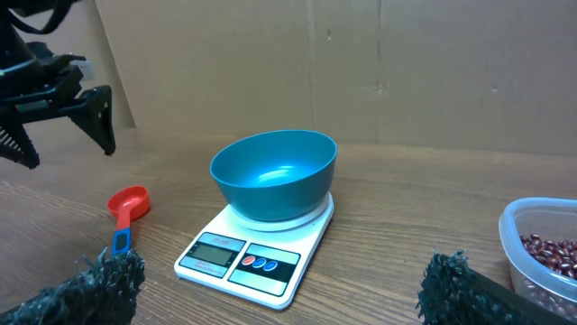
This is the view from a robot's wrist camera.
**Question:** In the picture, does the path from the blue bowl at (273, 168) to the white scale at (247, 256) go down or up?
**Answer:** down

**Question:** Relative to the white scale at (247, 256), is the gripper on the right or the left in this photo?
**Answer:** right

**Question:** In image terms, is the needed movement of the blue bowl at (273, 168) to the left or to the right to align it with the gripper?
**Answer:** right

